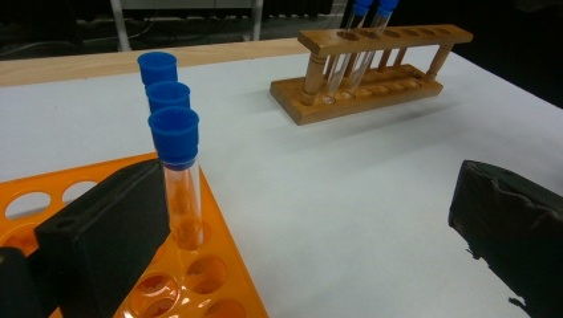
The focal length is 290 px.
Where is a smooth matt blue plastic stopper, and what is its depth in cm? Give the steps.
Position in the image: (157, 62)
Endpoints: (140, 70), (175, 64)
Span in pixels = √((175 − 140)² + (70 − 64)²) = 36 px
True span ≈ 1.5 cm
Depth = focal length × true span ÷ span in pixels = 290 × 1.5 ÷ 36 = 12.1 cm
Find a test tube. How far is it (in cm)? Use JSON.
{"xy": [173, 122], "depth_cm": 10.3}
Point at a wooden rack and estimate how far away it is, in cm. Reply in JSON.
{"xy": [396, 82], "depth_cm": 38.3}
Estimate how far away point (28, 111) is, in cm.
25.5
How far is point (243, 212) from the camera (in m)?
0.216
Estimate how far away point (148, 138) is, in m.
0.256
